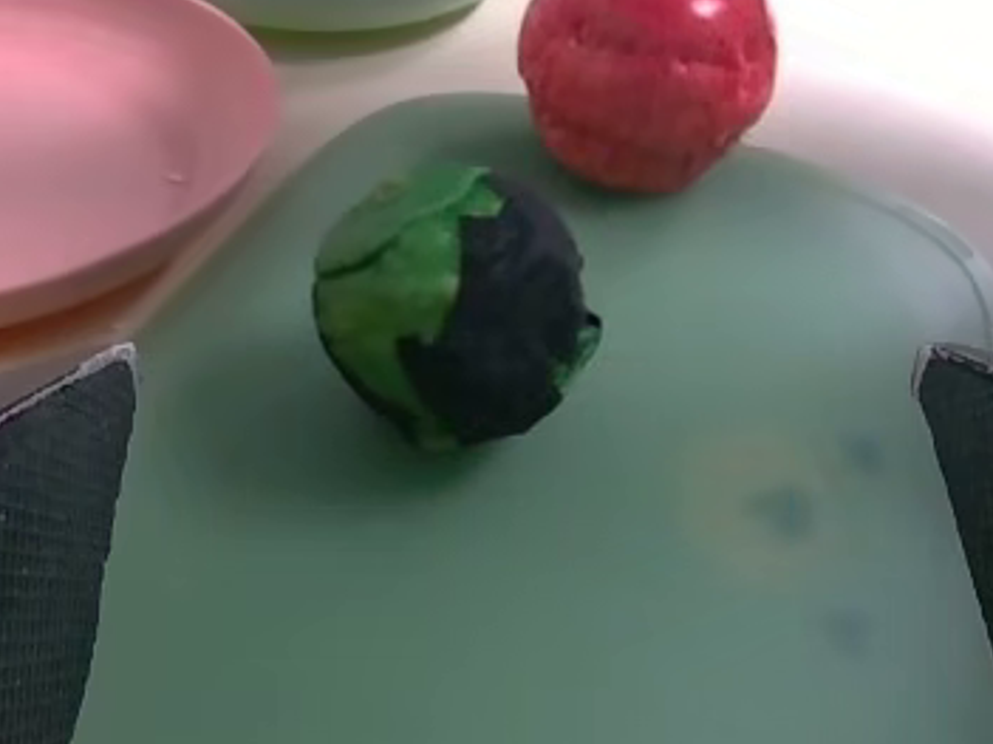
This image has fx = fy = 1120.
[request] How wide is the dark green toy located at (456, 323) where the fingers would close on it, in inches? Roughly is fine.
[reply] I'd estimate 2 inches.
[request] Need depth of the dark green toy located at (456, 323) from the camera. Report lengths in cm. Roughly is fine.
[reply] I'd estimate 22 centimetres.
